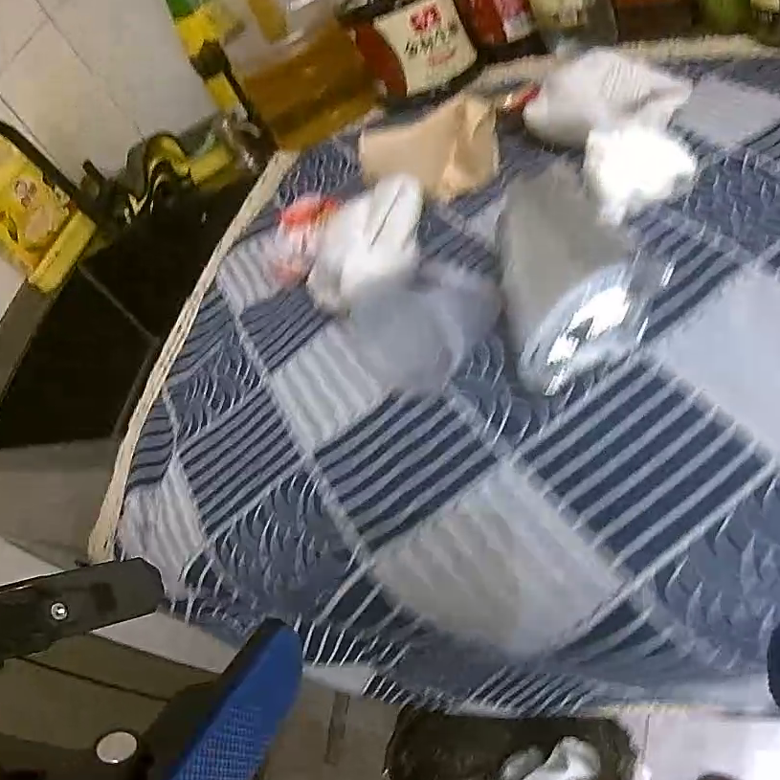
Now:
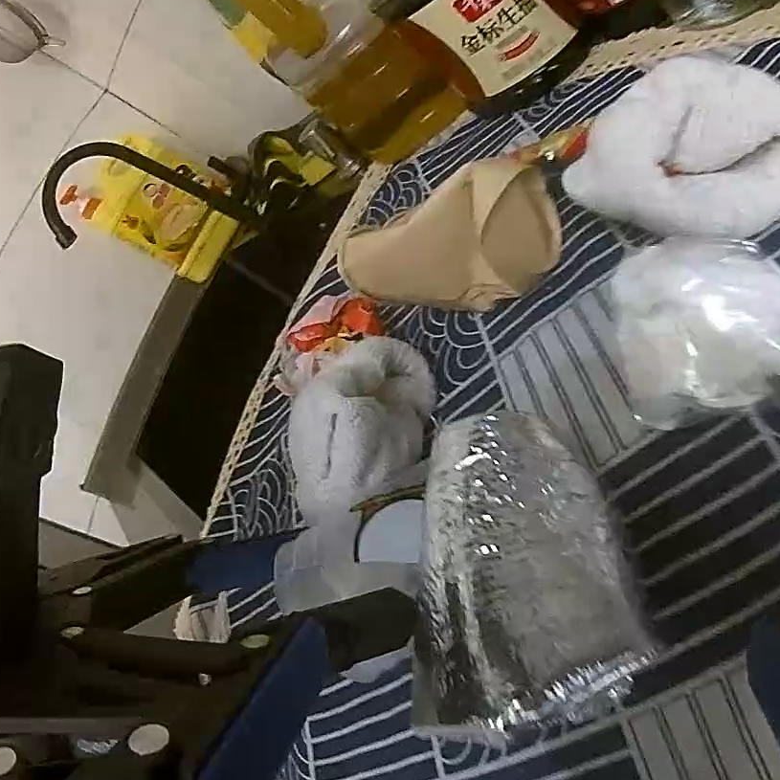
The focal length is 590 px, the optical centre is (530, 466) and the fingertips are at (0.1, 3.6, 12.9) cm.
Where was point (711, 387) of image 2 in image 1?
[649, 185]
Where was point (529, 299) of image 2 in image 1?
[482, 194]
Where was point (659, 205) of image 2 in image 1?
[596, 120]
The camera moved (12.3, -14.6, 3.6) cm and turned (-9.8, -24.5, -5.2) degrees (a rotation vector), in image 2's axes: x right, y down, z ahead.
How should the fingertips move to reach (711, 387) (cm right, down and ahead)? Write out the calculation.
Same point in image 1: (649, 185)
Lens distortion: too large to triangulate
Estimated depth ≈ 14.8 cm
Right of the camera ≈ 4.7 cm
Down from the camera ≈ -2.1 cm
From the fingertips = (right, down, depth) − fingertips = (4.7, -2.1, 14.8) − (0.1, 3.6, 12.9) = (4.6, -5.7, 1.9) cm
Between the fingers? no
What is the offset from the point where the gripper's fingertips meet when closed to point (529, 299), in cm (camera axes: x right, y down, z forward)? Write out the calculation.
Same point in image 1: (482, 194)
Lens distortion: significant, but it mostly cancels in the depth
With the camera's turn undone = (482, 194) rotated by (9.8, 24.5, 5.2) degrees = (788, 41)
Shift in x = 788 − 529 = 259 px
Pixels from centre = 788 − 530 = 258 px
Depth = (focal length × move right − pixels from centre × move ahead) / shift = (590 × 12.3 − 258 × 3.6) / 259 = (7257 − 928.8) / 259 = 6328.2 / 259 = 24.4 cm
Right of the camera ≈ 0.0 cm
Down from the camera ≈ -7.1 cm
From the fingertips = (right, down, depth) − fingertips = (0.0, -7.1, 24.4) − (0.1, 3.6, 12.9) = (-0.1, -10.7, 11.5) cm
Between the fingers? no
